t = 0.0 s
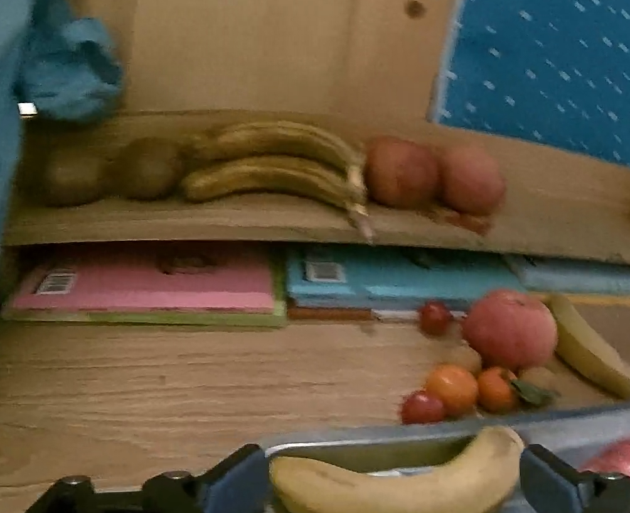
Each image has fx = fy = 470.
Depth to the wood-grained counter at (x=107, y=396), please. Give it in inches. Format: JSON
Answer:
{"answer_in": 10.1}
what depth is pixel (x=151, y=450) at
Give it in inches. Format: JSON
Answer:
{"answer_in": 8.8}
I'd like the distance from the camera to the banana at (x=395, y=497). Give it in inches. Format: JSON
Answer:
{"answer_in": 6.6}
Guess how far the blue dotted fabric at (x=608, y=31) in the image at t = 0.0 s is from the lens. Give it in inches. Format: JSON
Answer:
{"answer_in": 16.0}
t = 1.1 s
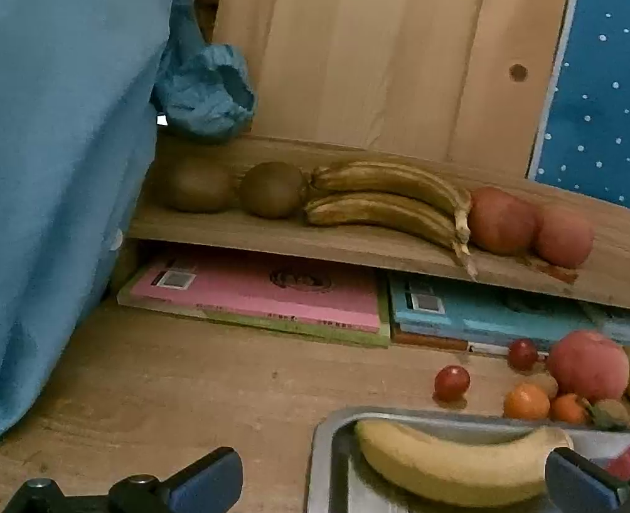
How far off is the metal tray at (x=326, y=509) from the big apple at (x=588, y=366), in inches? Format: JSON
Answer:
{"answer_in": 8.7}
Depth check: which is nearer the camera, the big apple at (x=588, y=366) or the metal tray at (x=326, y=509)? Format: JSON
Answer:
{"answer": "metal tray"}
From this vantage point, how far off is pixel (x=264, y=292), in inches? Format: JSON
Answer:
{"answer_in": 15.5}
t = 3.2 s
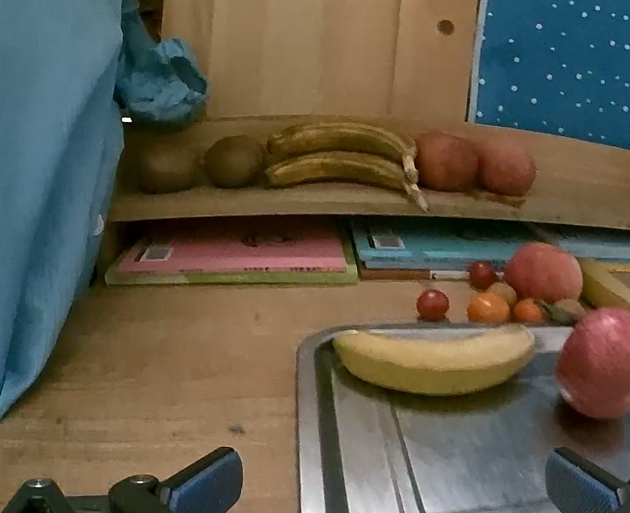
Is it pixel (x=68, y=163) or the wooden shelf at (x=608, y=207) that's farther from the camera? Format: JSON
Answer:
{"answer": "wooden shelf at (x=608, y=207)"}
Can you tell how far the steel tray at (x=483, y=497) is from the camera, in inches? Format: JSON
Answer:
{"answer_in": 7.3}
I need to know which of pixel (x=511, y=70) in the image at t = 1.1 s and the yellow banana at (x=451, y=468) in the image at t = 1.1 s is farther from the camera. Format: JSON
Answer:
{"answer": "pixel (x=511, y=70) in the image at t = 1.1 s"}
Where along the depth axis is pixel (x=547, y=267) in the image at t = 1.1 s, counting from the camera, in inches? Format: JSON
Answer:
{"answer_in": 16.2}
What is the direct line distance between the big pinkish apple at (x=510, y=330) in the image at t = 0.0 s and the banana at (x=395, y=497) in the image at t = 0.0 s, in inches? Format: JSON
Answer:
{"answer_in": 6.3}
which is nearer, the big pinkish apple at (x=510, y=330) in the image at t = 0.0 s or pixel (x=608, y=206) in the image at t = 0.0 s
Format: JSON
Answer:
{"answer": "big pinkish apple at (x=510, y=330) in the image at t = 0.0 s"}
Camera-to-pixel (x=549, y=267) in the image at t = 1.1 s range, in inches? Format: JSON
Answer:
{"answer_in": 16.2}
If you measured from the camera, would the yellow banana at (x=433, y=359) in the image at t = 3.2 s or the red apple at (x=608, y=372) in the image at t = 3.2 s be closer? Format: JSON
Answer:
{"answer": "red apple"}
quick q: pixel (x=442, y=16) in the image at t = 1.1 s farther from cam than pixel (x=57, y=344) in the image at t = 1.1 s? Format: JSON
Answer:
{"answer": true}
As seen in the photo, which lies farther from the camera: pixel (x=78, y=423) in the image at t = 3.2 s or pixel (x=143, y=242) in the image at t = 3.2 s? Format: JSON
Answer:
{"answer": "pixel (x=143, y=242) in the image at t = 3.2 s"}
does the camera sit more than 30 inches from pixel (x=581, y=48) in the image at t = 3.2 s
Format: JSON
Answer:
{"answer": false}
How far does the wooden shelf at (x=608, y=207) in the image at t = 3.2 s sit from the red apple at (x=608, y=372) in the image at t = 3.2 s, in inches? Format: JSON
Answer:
{"answer_in": 13.4}
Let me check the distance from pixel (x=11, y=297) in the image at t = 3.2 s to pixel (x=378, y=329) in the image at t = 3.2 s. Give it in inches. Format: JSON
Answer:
{"answer_in": 9.5}
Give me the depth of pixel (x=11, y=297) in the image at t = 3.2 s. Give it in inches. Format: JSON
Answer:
{"answer_in": 9.7}
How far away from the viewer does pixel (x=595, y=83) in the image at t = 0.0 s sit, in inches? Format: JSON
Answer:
{"answer_in": 17.4}
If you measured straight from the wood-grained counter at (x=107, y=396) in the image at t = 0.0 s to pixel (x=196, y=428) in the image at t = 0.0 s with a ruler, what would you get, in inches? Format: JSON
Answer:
{"answer_in": 2.5}
